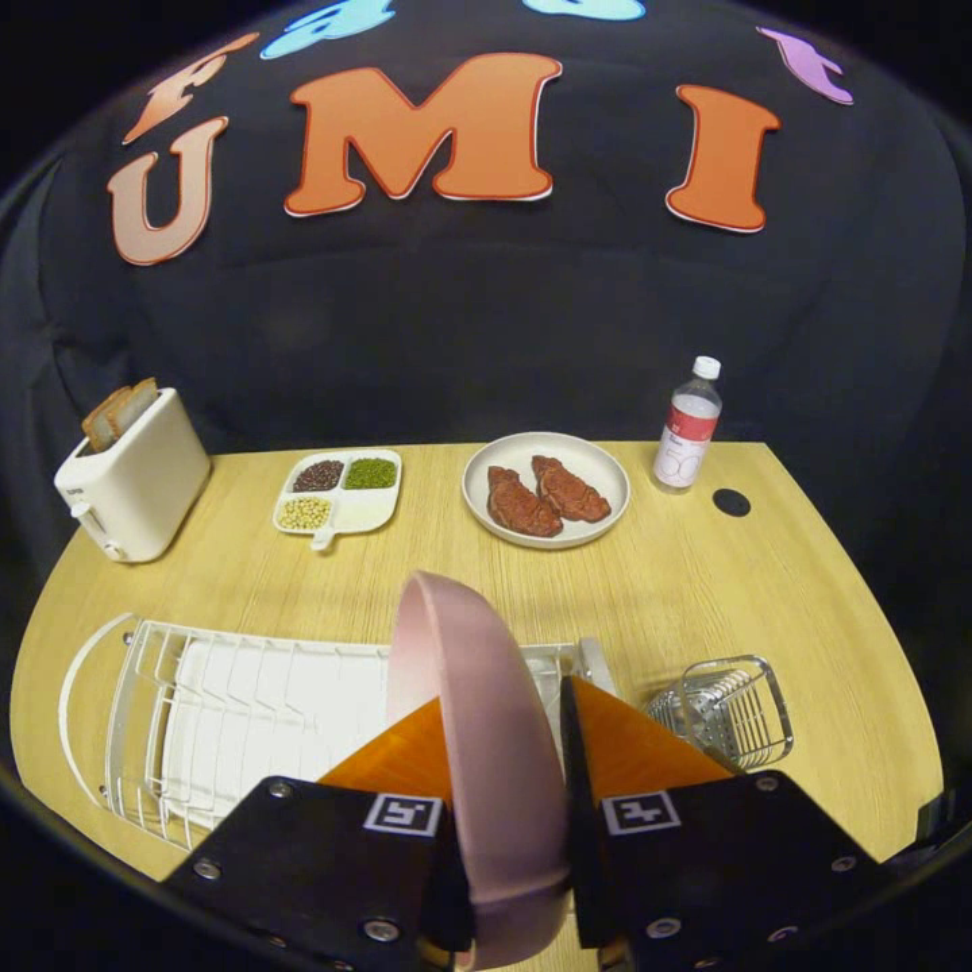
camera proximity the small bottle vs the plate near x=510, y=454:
the small bottle
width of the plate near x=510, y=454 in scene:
18.7 cm
